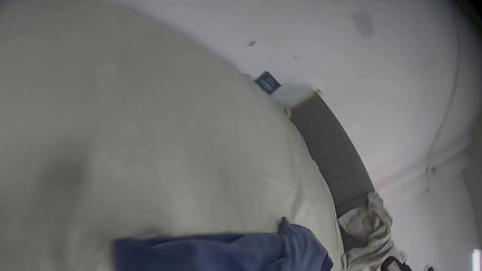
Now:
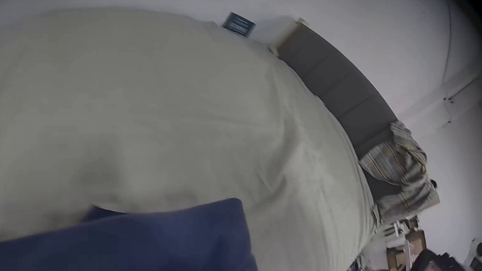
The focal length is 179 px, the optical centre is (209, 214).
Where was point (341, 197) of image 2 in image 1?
[322, 242]
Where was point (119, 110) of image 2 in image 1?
[230, 154]
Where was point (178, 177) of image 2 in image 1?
[258, 209]
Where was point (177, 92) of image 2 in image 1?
[251, 150]
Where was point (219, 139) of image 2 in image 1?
[271, 190]
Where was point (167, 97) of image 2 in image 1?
[248, 153]
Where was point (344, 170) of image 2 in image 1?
[326, 223]
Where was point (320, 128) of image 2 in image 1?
[315, 189]
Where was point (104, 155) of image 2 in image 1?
[229, 183]
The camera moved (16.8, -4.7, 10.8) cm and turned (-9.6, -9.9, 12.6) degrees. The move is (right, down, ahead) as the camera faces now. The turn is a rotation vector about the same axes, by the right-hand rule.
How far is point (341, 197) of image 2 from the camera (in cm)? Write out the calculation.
Same point in image 1: (322, 242)
Lens distortion: too large to triangulate
Depth by eye ≈ 39.7 cm
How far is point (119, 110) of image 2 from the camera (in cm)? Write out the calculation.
Same point in image 1: (230, 154)
Lens distortion: too large to triangulate
Depth by eye ≈ 17.6 cm
